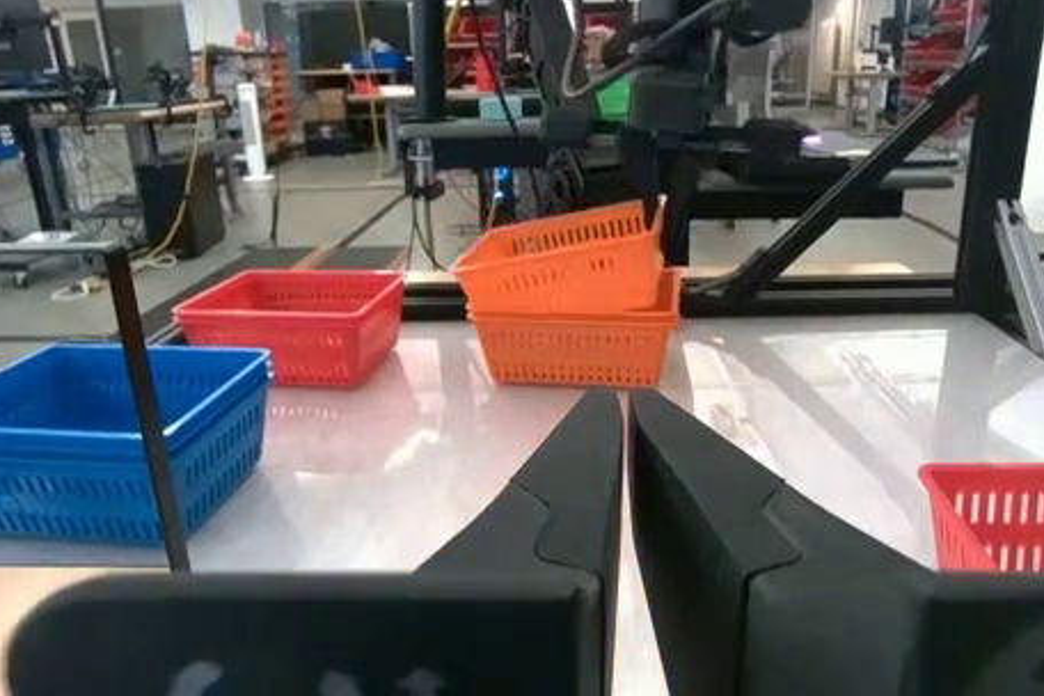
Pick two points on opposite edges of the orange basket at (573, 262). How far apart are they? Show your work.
True size ~ 14.9 cm
Opposite edges: (458, 280), (659, 252)
Apparent size = sqrt((659 - 458)**2 + (280 - 252)**2) = 203 px
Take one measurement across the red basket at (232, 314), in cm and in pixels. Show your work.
True size ~ 16.0 cm
Opposite edges: (184, 328), (399, 328)
Apparent size = 399 - 184 = 215 px
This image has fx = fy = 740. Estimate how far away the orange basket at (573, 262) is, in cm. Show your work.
Depth = focal length * true size / apparent size = 740 * 14.9 / 203 = 54.3 cm
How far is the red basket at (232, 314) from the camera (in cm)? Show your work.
Depth = focal length * true size / apparent size = 740 * 16.0 / 215 = 55.1 cm
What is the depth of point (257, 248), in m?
3.516
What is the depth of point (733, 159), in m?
1.041
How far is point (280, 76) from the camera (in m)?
4.094
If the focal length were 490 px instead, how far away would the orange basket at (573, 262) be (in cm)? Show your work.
Depth = focal length * true size / apparent size = 490 * 14.9 / 203 = 36.0 cm
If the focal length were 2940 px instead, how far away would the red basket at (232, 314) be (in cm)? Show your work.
Depth = focal length * true size / apparent size = 2940 * 16.0 / 215 = 218.8 cm
